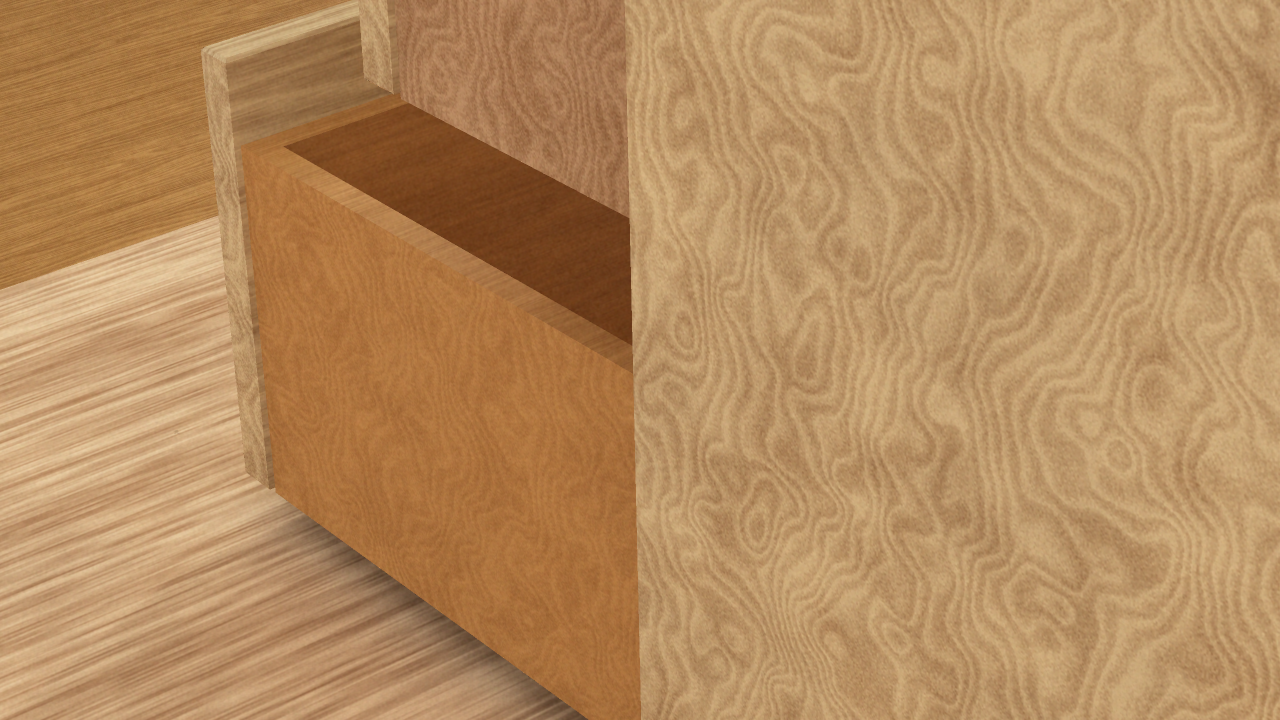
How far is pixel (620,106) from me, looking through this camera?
about 22.8 inches

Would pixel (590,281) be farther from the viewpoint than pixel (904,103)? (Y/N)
Y

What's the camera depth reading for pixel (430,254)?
about 26.0 inches

